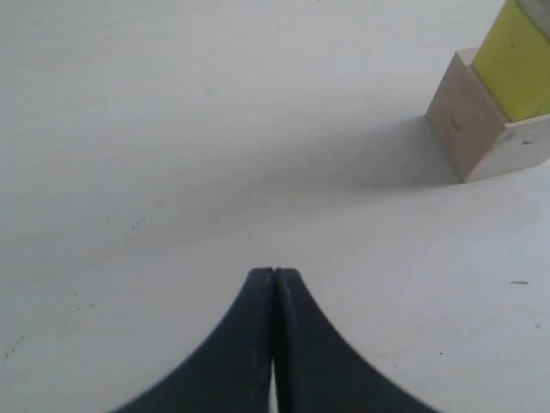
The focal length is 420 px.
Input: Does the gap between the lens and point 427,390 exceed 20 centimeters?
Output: Yes.
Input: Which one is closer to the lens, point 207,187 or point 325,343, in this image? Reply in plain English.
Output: Closer: point 325,343
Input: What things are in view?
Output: Wooden box, yellow block, pale surface, dark gripper
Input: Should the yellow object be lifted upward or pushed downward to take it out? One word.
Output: Upward
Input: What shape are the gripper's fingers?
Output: They are long and dark, tapering to narrow tips.
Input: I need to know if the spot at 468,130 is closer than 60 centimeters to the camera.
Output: Yes.
